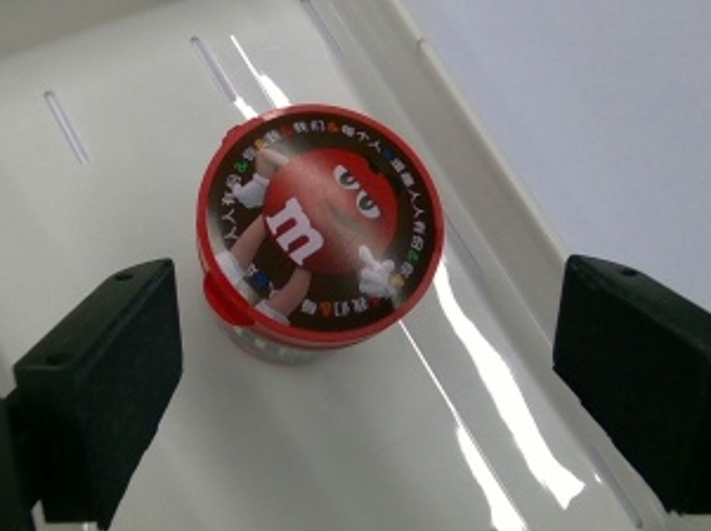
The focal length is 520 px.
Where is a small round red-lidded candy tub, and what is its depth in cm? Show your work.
Position in the image: (320, 220)
Edge pixels: (274, 113), (355, 342)
Size in pixels = sqrt((355 - 274)**2 + (342 - 113)**2) = 243 px
True size ~ 6.4 cm
Distance = focal length * true size / size in pixels = 520 * 6.4 / 243 = 13.7 cm
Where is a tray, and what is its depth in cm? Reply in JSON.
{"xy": [43, 90], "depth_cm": 20.4}
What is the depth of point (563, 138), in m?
0.252
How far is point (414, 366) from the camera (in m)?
0.206
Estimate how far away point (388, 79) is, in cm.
22.8
